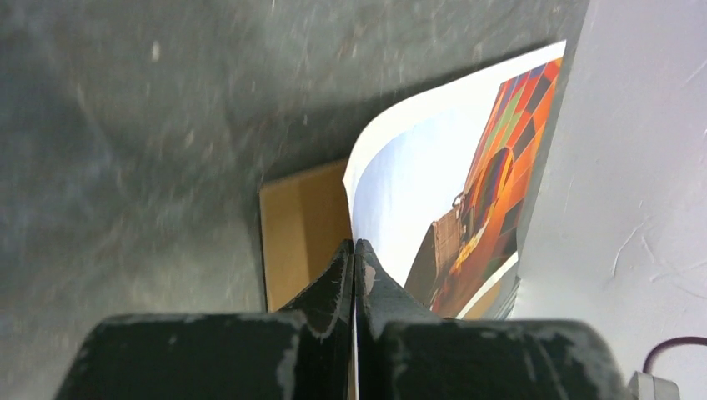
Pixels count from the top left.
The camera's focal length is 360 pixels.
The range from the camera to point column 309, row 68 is 0.145 meters.
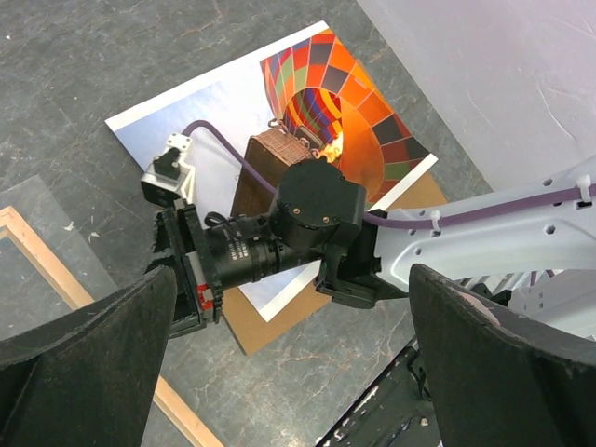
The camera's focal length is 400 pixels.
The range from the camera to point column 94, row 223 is 0.425 meters.
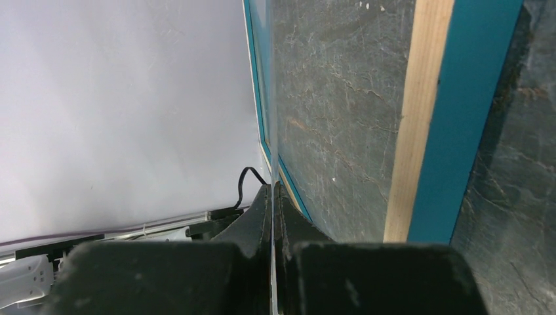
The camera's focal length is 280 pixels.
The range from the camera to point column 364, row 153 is 0.171 meters.
